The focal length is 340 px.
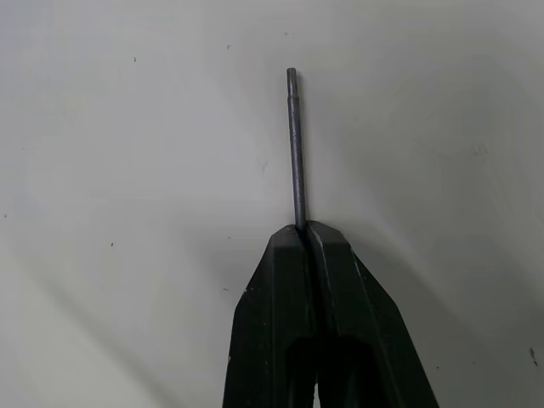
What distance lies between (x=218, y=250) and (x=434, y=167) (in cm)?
6.6

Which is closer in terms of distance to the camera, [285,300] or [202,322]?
[285,300]

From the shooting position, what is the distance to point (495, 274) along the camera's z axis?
9.2 centimetres

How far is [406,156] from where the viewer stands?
0.091 m

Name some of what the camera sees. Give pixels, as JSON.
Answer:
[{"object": "pale table", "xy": [128, 171]}]

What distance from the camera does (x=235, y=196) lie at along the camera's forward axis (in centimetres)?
10.0

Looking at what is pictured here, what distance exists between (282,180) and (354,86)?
3.3 centimetres

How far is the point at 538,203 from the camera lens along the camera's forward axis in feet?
0.289

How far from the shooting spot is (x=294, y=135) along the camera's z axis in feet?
0.311

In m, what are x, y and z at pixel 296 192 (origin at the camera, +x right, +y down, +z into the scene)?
(0.008, -0.003, 0.097)

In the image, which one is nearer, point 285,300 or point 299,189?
point 285,300

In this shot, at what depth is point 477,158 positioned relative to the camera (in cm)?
8.9

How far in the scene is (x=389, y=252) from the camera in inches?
3.76

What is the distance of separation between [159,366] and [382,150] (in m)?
0.101

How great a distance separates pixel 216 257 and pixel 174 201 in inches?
0.85

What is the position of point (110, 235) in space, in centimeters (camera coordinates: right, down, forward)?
(-5.1, 1.1, 10.8)

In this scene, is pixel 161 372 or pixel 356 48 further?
pixel 161 372

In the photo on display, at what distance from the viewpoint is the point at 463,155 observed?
8.9 centimetres
